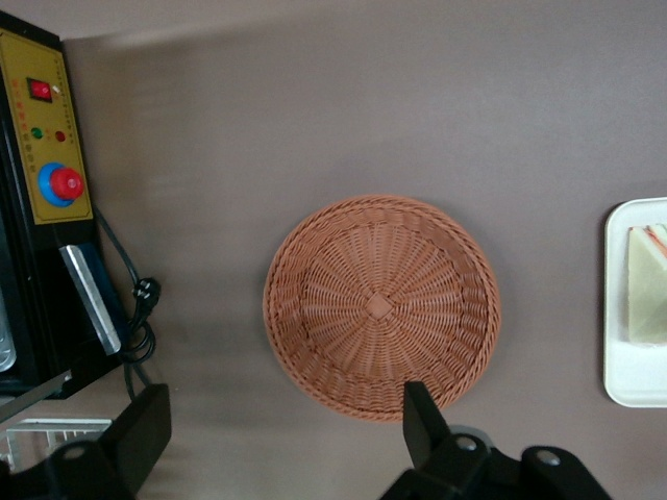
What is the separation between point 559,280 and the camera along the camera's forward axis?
0.511 m

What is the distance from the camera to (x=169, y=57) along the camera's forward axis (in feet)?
1.797

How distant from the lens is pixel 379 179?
52.7cm

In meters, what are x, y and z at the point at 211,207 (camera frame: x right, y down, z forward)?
(-0.178, -0.068, 0.574)

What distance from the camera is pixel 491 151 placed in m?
0.499

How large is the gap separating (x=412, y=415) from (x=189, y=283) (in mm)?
529

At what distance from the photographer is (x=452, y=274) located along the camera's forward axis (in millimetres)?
518

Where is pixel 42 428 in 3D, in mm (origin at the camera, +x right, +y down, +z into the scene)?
(-496, 293, 679)

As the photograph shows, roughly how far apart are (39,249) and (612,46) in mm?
723

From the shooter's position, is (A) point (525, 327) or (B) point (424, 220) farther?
(A) point (525, 327)

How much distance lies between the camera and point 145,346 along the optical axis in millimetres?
623

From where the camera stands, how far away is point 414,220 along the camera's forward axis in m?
0.496

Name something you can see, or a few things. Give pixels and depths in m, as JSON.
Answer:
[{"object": "sandwich", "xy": [648, 302], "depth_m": 0.494}]

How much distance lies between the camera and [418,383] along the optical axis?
5.48 inches

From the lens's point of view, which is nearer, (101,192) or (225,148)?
(225,148)

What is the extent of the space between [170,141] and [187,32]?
144mm

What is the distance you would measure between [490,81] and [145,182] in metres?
0.485

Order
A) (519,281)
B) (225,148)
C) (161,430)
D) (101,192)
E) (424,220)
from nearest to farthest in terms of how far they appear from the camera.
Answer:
(161,430), (424,220), (519,281), (225,148), (101,192)
